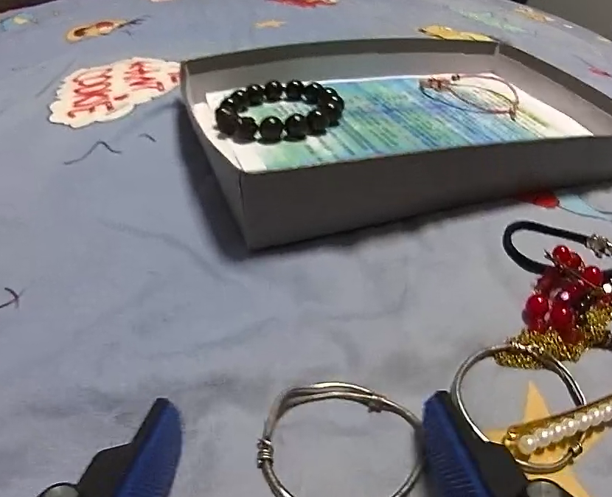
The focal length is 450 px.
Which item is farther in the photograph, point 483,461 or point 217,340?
point 217,340

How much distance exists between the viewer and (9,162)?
0.241 meters

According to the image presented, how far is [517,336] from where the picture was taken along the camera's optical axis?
0.149 m

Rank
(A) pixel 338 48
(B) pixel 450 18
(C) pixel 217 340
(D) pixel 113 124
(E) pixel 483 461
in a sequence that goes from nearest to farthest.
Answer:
(E) pixel 483 461 < (C) pixel 217 340 < (D) pixel 113 124 < (A) pixel 338 48 < (B) pixel 450 18

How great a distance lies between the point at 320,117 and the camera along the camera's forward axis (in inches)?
10.55

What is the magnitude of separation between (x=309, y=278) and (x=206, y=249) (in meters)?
0.045

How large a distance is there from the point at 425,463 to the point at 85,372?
106 mm

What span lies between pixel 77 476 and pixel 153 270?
90mm

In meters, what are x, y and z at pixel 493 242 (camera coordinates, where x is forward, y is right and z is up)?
(0.191, 0.084, 0.004)

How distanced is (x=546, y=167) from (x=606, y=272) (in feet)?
0.222

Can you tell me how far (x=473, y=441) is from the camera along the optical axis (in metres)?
0.088

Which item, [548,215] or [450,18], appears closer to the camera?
[548,215]

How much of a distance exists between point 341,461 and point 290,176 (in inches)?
4.00

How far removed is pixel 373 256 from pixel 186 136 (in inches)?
5.80

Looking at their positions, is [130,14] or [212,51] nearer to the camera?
[212,51]

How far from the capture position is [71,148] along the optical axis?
25.3cm

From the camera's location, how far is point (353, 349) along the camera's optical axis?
14.4 centimetres

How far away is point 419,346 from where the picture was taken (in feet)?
0.477

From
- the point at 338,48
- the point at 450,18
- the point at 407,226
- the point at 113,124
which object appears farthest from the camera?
the point at 450,18

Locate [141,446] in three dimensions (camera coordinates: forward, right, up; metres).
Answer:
(0.089, -0.037, -0.043)

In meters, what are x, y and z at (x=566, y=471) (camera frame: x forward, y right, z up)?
(0.107, 0.078, -0.064)

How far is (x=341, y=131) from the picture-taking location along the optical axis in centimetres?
27.6

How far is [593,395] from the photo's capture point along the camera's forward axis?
0.128m
